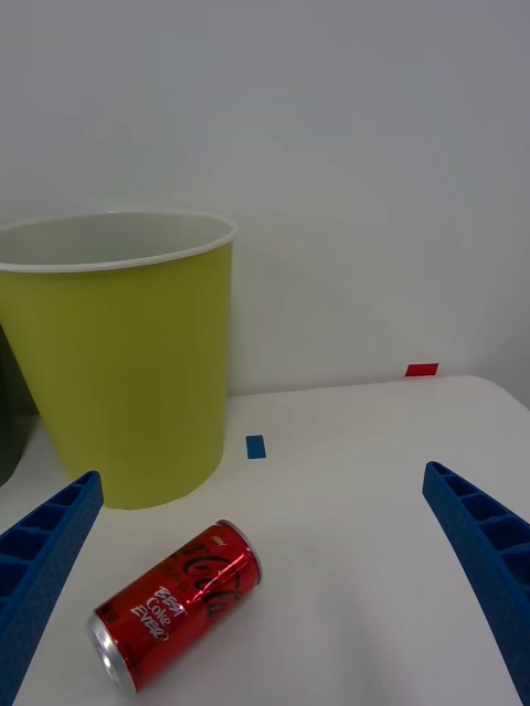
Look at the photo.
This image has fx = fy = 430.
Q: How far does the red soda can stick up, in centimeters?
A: 5
